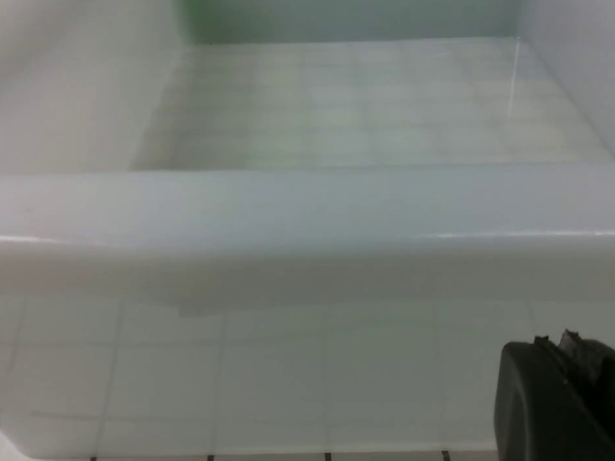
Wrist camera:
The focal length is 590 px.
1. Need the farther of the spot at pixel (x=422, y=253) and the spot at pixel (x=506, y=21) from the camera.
the spot at pixel (x=506, y=21)
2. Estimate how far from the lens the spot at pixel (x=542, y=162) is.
about 41 centimeters
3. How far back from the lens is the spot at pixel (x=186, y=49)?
about 60 centimeters
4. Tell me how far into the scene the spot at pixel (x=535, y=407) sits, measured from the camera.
about 9 centimeters
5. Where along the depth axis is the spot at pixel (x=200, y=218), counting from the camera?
about 13 centimeters
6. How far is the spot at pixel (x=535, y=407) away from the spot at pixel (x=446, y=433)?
about 13 centimeters
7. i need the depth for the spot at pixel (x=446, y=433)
about 21 centimeters
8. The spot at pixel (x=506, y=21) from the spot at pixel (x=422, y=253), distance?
about 55 centimeters
